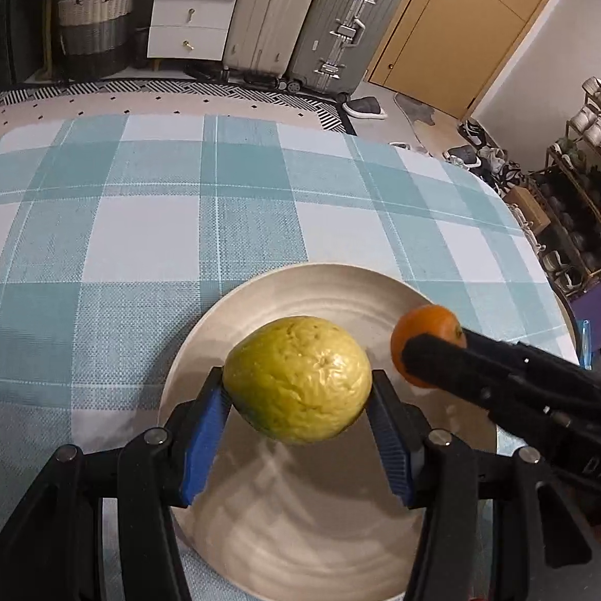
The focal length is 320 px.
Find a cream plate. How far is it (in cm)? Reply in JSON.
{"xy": [338, 301], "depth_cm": 18.9}
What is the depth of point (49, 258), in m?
0.15
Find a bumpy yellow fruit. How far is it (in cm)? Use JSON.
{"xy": [297, 380], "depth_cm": 9.2}
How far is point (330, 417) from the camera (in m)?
0.09
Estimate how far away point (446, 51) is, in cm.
147.9
